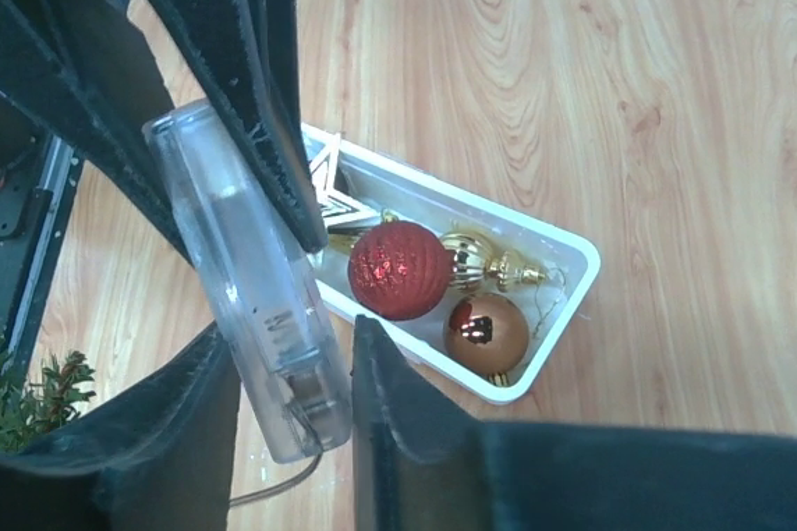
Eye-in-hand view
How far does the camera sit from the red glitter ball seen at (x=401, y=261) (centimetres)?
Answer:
About 32.6 cm.
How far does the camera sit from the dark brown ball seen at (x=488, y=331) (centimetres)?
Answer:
About 32.8 cm.
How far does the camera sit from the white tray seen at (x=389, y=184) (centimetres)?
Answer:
About 38.6 cm.
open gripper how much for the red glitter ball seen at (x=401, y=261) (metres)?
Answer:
About 0.056 m.
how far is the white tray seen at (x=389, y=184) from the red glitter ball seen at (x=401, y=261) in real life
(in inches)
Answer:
About 3.1 in.
